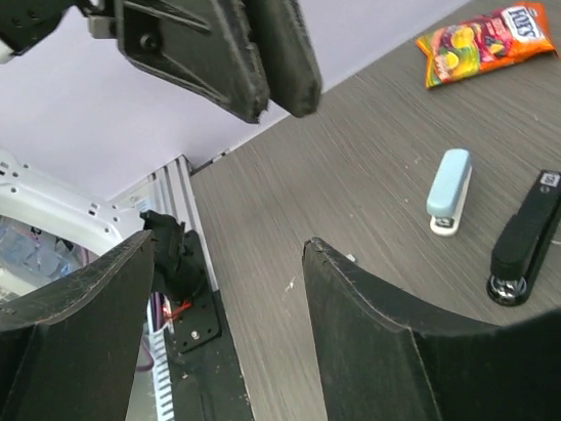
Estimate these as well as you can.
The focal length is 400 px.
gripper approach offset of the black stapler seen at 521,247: 0.113 m.
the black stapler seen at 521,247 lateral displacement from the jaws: Right: 0.262 m.
